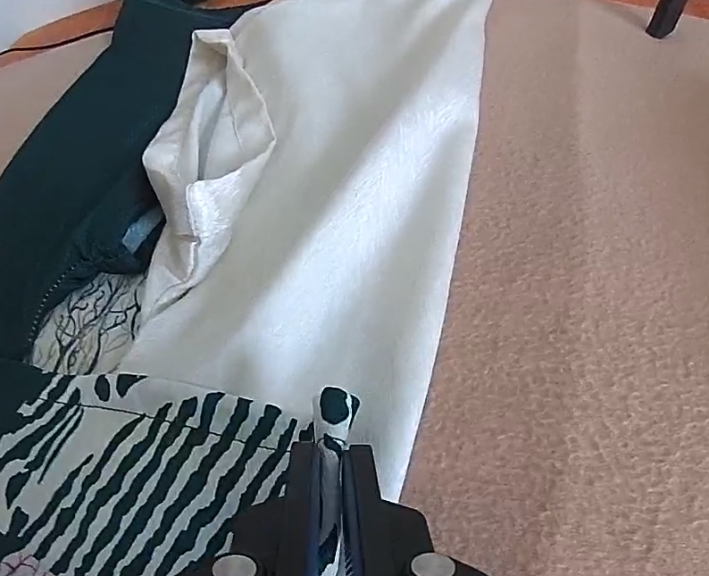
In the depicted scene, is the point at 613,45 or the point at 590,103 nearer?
the point at 590,103

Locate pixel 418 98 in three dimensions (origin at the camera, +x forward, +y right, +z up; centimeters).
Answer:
(21.4, 2.7, 7.7)

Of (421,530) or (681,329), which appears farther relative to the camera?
(681,329)

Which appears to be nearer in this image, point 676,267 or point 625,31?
point 676,267

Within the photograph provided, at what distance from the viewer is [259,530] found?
85mm

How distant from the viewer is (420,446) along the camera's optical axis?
0.15 meters

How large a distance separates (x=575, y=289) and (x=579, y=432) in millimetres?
48

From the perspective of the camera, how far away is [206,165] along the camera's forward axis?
0.22 meters

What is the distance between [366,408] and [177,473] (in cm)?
5.6

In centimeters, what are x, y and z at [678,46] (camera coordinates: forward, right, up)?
(24.6, 18.2, 13.7)

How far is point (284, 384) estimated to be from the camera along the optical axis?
155 millimetres

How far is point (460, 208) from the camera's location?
0.19 meters

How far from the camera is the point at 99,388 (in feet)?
0.53

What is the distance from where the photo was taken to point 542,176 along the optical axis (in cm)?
19.9

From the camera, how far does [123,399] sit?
0.16 metres

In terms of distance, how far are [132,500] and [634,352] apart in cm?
15.3

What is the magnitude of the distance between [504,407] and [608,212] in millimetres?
86

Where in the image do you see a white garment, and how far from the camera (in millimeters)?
(318,186), 199 millimeters
